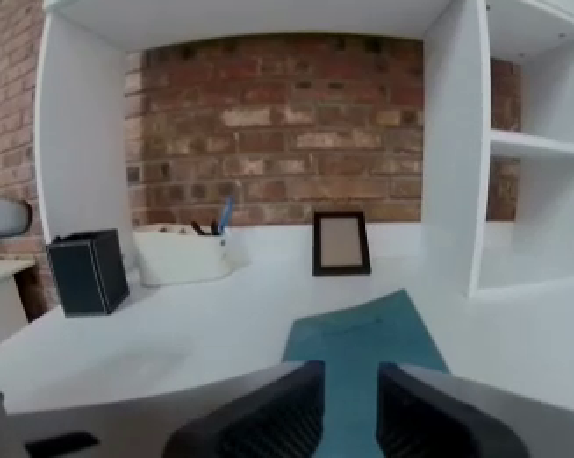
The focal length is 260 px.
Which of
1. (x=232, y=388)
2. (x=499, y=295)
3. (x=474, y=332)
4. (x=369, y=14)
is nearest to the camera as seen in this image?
(x=232, y=388)

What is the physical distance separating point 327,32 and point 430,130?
0.349 meters

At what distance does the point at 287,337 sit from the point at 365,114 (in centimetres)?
51.7

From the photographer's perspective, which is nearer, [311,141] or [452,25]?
[452,25]

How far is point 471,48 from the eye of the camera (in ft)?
0.944

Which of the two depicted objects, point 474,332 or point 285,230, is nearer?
point 474,332

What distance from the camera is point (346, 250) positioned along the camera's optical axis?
51.0 centimetres

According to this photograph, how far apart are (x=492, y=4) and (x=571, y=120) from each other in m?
0.273

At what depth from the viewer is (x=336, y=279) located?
1.544 feet

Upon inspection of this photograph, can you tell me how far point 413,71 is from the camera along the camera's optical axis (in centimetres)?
53.8

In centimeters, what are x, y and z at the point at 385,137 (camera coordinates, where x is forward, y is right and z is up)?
(58.2, 22.8, 22.2)

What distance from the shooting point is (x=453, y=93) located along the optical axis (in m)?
0.358

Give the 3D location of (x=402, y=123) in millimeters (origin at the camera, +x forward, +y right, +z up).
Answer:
(569, 269, 258)

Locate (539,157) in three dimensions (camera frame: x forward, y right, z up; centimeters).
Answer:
(36.9, 49.5, 15.2)

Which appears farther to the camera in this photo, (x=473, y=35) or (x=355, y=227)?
(x=355, y=227)

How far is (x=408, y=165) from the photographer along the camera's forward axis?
1.929ft

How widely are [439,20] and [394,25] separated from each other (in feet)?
0.314

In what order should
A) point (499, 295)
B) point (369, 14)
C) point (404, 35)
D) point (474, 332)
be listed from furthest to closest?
point (404, 35) → point (369, 14) → point (499, 295) → point (474, 332)

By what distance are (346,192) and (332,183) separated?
0.132 ft

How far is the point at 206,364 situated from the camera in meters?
0.272

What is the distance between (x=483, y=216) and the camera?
0.311m

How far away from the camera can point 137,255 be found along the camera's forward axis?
1.573 ft

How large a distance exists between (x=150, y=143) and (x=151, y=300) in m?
0.423
